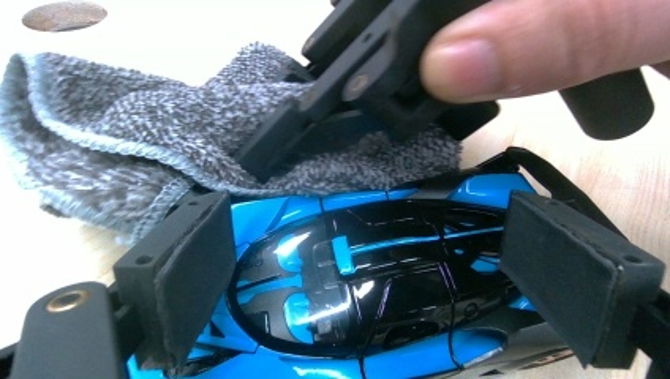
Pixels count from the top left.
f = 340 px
Seen from the camera, the glossy blue-and-black toy car at [372, 277] lies at a depth of 9.3 centimeters.
The image puts point [588, 142] at a depth of 19.3 centimeters.
Point [119, 198] lies at a distance from the glossy blue-and-black toy car at [372, 277] of about 8.0 centimeters.
Along the camera's viewing axis, point [267, 329] is 8.8 centimeters out.
Judging by eye, point [60, 41] is 20.9 centimeters from the camera.
Going straight from point [60, 41] to point [588, 142] covers 31.9 centimeters.
